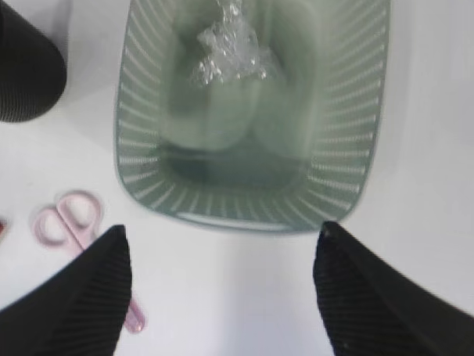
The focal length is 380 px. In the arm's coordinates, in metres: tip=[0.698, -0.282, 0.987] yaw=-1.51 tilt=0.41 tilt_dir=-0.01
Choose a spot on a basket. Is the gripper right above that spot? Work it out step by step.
Basket: pixel (248, 208)
Spot straight below the gripper: (210, 181)
Gap right in the image ≈ 0.024 m
Gap up in the image ≈ -0.013 m
Image right, in the arm's axes = (cos(yaw), sin(yaw)) = (cos(-1.51), sin(-1.51)) = (0.061, -0.998)
Image up, in the arm's axes = (-sin(yaw), cos(yaw)) = (0.998, 0.061)
Move = gap right × image right + gap up × image up = 0.024 × (0.061, -0.998) + (-0.013) × (0.998, 0.061) = (-0.012, -0.025) m
Target = tip + move = (0.698, -0.282) + (-0.012, -0.025) = (0.686, -0.307) m
Length of the move = √((-0.012)² + (-0.025)²) = 0.028 m
Lined up (within 0.02 m)? 0.028 ≥ 0.02, so no
